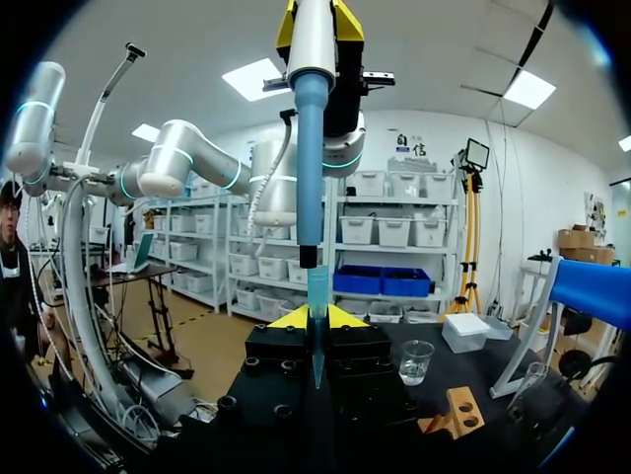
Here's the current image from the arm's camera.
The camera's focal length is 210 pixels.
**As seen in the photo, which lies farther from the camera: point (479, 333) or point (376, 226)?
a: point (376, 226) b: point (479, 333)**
a

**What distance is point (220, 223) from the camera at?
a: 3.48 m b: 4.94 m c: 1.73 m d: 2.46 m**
d

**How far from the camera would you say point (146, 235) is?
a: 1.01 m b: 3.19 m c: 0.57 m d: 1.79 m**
a

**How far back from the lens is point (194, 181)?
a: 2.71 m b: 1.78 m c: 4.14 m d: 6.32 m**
a

